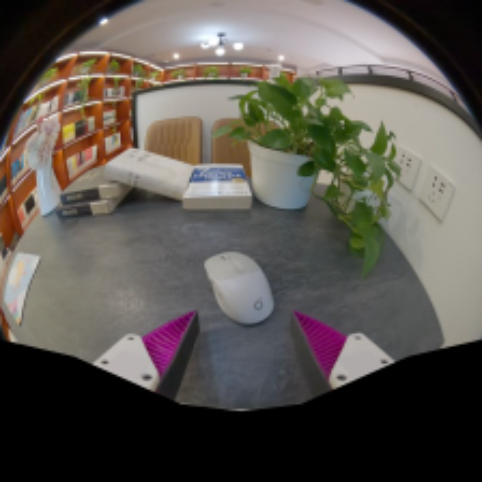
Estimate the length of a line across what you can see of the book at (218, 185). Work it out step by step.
True size: about 13.4 cm
Edges: (187, 187), (247, 185)
Size in pixels = sqrt((247 - 187)^2 + (187 - 185)^2) = 60 px
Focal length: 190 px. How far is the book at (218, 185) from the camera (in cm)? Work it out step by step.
Depth = focal length * true size / size in pixels = 190 * 13.4 / 60 = 42.4 cm
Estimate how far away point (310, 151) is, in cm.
29.5
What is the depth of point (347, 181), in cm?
30.1
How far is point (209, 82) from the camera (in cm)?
93.6
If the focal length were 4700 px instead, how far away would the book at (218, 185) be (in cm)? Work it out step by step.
Depth = focal length * true size / size in pixels = 4700 * 13.4 / 60 = 1049.7 cm
